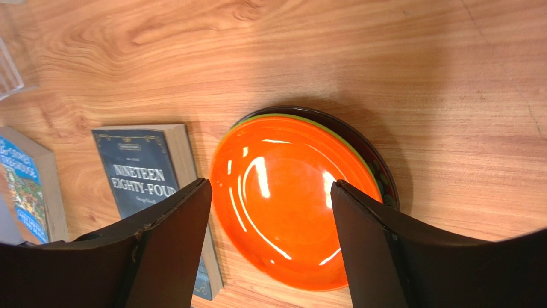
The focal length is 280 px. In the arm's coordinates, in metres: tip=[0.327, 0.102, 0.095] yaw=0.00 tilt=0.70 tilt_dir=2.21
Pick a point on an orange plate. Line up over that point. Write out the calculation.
Orange plate: pixel (280, 161)
Going straight down, the gripper lands at: (305, 153)
Gap right in the picture ≈ -0.021 m
Gap up in the picture ≈ -0.011 m
Picture right, in the arm's axes = (cos(yaw), sin(yaw)) = (cos(0.00), sin(0.00)) = (1.000, 0.000)
Picture up, in the arm's axes = (-sin(yaw), cos(yaw)) = (0.000, 1.000)
Move = gap right × picture right + gap up × picture up = -0.021 × (1.000, 0.000) + (-0.011) × (0.000, 1.000) = (-0.021, -0.011) m
New position = tip + move = (0.327, 0.102) + (-0.021, -0.011) = (0.306, 0.091) m
Length of the move = √((-0.021)² + (-0.011)²) = 0.024 m
Lined up to begin with (within 0.02 m)? 0.024 ≥ 0.02, so no
